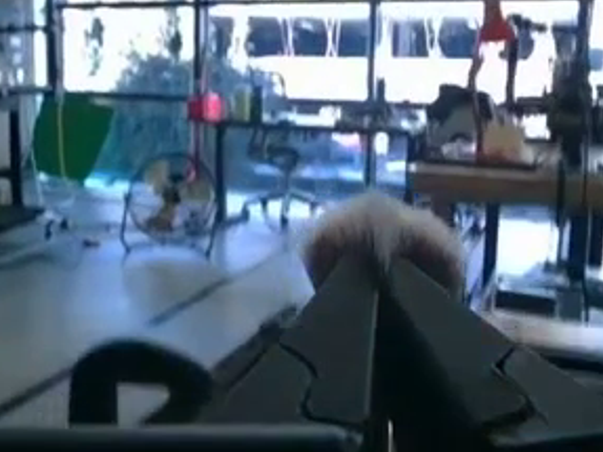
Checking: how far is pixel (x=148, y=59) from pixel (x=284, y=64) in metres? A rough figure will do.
around 1.0 metres

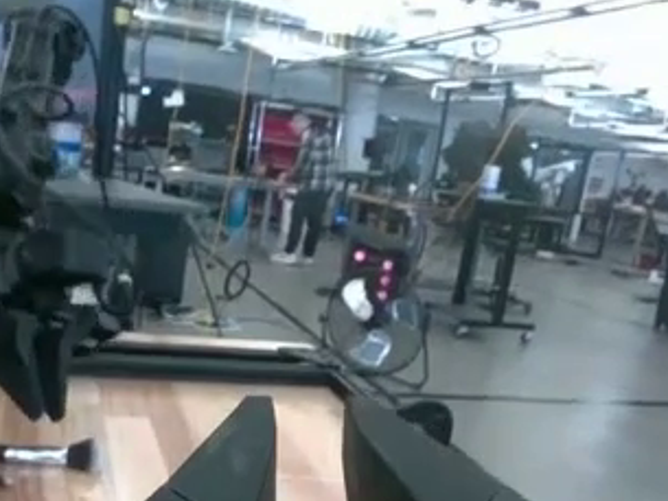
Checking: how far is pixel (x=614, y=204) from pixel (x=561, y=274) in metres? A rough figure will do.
around 0.6 metres

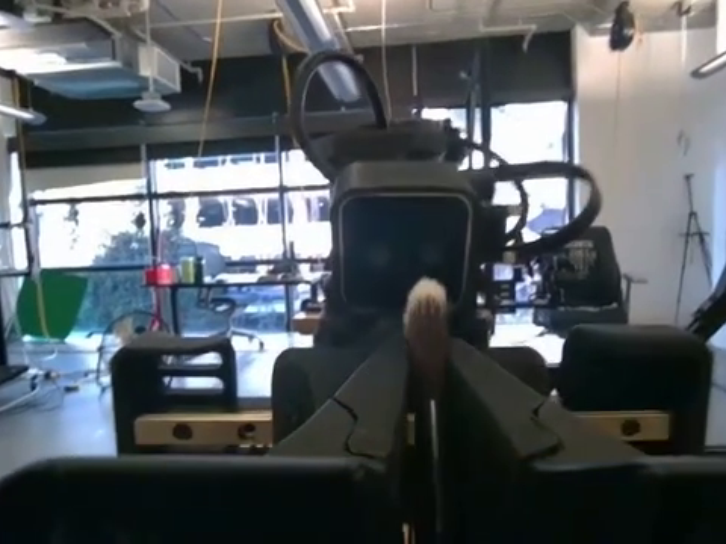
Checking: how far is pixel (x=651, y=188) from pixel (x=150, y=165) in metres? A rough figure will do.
around 4.4 metres

